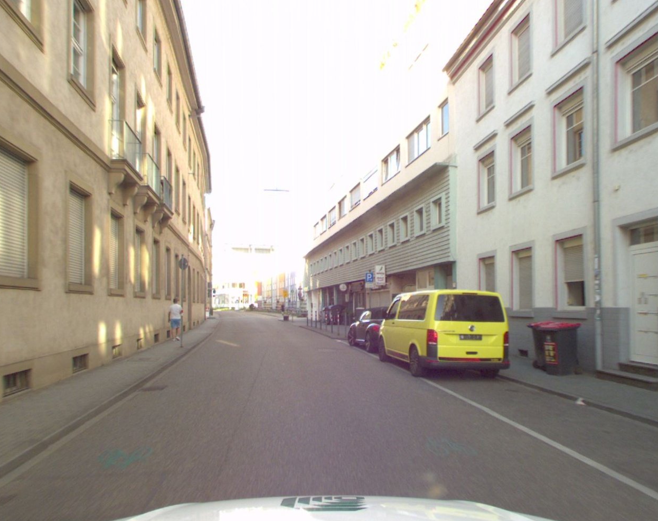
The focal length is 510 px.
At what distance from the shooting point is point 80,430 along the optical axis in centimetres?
621

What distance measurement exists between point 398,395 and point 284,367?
4.21 m

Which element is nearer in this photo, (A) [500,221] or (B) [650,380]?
(B) [650,380]

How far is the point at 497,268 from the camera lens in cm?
1517

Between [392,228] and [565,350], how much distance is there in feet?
50.7

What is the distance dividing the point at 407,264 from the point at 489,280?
6894 mm

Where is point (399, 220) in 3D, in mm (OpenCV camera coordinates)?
(3222, -1757, 24104)

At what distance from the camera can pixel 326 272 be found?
41777 millimetres

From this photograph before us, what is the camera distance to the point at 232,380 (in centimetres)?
1028

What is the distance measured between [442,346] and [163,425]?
6.03 meters

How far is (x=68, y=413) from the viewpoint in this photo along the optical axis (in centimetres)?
677

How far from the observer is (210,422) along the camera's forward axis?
21.5 feet

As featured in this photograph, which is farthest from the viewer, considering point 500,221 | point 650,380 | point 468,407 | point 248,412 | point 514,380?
point 500,221

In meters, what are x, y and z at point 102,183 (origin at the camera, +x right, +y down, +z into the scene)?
(-5.55, -1.81, 12.51)

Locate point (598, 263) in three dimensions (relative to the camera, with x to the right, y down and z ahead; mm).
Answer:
(5385, 78, 10466)

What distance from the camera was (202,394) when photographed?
8.72m

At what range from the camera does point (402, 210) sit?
2366cm

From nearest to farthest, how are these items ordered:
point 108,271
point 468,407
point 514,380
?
point 468,407, point 514,380, point 108,271

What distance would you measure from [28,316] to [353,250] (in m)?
25.4

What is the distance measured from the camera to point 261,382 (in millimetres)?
9996

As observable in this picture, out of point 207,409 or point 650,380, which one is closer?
point 207,409

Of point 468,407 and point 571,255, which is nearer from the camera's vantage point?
point 468,407

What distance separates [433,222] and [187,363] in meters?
10.9
